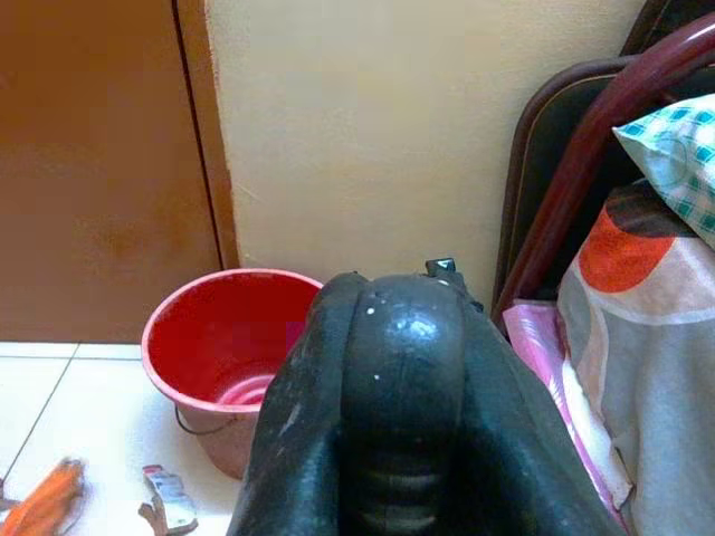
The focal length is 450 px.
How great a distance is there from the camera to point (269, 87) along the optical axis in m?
0.596

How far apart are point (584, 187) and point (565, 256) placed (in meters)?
0.108

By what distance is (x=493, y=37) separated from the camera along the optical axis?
0.549m

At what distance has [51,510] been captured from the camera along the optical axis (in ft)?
2.156

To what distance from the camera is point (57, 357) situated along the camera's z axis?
89.3 centimetres

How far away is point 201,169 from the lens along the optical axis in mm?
683

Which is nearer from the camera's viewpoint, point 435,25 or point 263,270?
point 435,25

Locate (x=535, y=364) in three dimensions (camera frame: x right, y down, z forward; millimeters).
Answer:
(227, 133, 576)

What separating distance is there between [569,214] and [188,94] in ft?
1.706

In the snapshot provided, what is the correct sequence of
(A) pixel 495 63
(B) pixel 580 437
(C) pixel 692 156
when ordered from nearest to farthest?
(C) pixel 692 156 < (B) pixel 580 437 < (A) pixel 495 63

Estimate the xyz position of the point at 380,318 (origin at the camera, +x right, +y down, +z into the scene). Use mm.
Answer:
(3, 8, 61)

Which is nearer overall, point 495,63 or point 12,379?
point 495,63

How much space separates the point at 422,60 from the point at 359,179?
0.615 ft

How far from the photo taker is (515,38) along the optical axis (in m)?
0.549

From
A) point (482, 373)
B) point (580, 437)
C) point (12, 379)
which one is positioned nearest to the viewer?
point (482, 373)

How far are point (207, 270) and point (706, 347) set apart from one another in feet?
2.341

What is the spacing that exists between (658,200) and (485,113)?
0.241 metres

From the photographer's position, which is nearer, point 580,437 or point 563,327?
point 580,437

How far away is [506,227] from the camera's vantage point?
67.1 cm

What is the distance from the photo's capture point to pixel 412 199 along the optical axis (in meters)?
0.697

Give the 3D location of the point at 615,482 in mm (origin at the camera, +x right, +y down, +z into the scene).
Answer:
(265, 230, 463)

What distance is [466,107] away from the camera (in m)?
0.603

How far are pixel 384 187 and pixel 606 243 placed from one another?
31.1 centimetres
